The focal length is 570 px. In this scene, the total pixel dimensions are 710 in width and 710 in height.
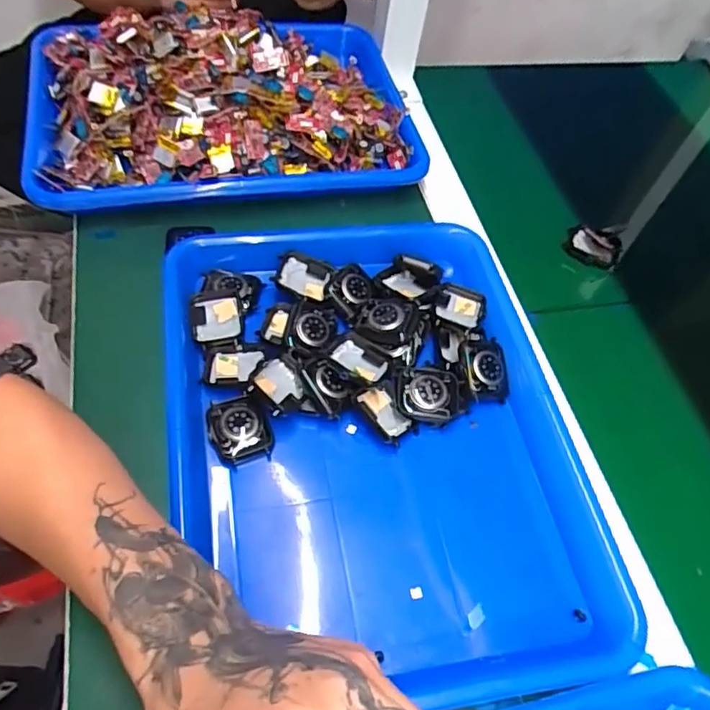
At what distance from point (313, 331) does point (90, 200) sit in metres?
0.207

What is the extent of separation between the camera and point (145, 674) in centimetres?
21.1

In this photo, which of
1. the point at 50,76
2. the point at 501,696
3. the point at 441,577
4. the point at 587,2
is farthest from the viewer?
the point at 587,2

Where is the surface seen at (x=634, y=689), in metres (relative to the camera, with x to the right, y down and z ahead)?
(0.143, 0.172, 0.292)

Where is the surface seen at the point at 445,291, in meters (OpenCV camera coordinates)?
(0.068, -0.047, 0.443)

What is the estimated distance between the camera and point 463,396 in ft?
1.294

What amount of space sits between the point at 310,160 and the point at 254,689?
41.7 cm

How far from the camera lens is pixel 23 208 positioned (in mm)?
1296

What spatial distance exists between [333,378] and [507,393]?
0.124 m

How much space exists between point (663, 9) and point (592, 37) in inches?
6.01

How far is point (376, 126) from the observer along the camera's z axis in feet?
1.711

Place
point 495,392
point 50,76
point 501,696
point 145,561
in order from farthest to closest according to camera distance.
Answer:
point 50,76, point 495,392, point 501,696, point 145,561

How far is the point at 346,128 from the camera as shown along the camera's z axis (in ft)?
1.646

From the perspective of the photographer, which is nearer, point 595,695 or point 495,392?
point 595,695

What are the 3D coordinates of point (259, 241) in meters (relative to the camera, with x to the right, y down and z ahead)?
(-0.074, -0.087, 0.444)

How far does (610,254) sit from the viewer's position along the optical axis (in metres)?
0.501

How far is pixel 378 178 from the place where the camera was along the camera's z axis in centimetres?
49.0

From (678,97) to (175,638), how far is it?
33.42 inches

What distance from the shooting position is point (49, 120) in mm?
500

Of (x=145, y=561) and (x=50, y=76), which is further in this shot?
(x=50, y=76)

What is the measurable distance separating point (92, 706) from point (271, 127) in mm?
429

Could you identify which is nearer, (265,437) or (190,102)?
(265,437)

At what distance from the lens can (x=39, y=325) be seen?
74.2cm
